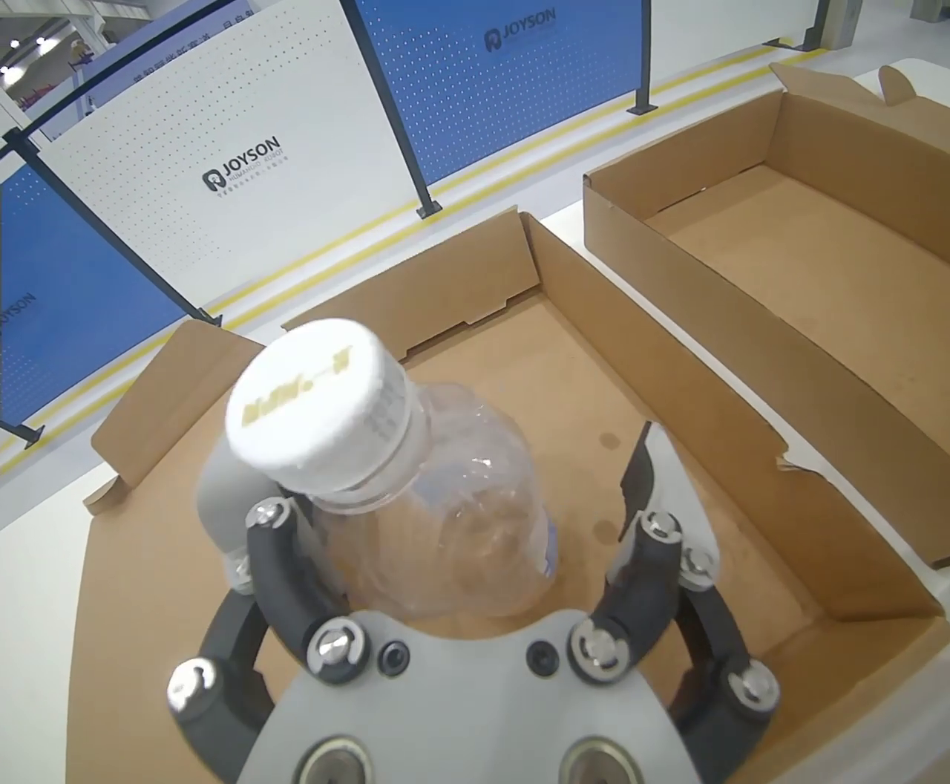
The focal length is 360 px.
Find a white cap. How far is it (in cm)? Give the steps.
Position in the image: (324, 404)
Endpoints: (281, 484), (367, 328)
Apparent span = √((367 − 281)² + (484 − 328)²) = 178 px
Physical span ≈ 2.9 cm
Distance from the camera = focal length × physical span / apparent span = 360 × 2.9 / 178 = 5.9 cm
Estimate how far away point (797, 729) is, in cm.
9.5
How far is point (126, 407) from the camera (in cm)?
27.1
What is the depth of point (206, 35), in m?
1.29
